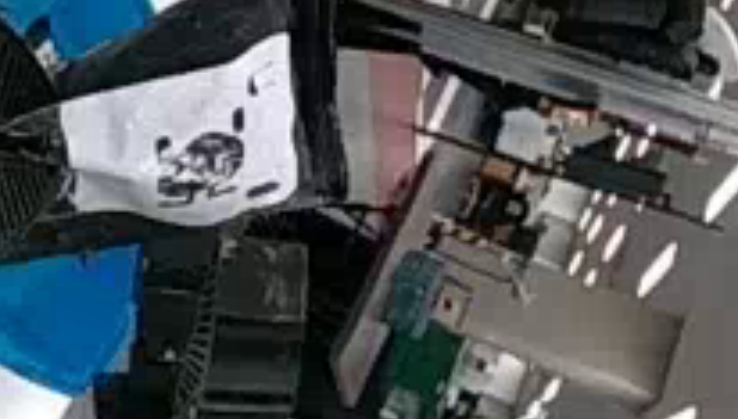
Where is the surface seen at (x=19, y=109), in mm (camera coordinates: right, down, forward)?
(-78, -22, 165)

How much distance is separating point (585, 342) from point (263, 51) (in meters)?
6.679

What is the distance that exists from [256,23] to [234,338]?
3.38 inches

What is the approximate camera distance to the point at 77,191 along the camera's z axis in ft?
0.561

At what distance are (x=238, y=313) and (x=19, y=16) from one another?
28.0 centimetres

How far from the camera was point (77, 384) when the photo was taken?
1.967 feet

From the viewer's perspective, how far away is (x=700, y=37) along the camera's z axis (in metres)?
1.799

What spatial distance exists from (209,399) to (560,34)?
6.054 feet

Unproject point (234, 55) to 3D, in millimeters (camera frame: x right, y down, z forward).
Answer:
(-29, -34, 165)

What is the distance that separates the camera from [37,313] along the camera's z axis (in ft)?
2.064

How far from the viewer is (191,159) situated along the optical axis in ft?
0.549

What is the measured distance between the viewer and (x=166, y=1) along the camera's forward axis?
2.119 ft

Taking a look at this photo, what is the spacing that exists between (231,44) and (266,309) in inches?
3.03

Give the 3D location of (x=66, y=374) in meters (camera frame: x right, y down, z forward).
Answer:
(-0.235, 0.127, 0.592)

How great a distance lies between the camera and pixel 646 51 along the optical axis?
183.0 centimetres

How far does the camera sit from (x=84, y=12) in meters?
0.494

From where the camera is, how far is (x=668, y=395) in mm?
6394
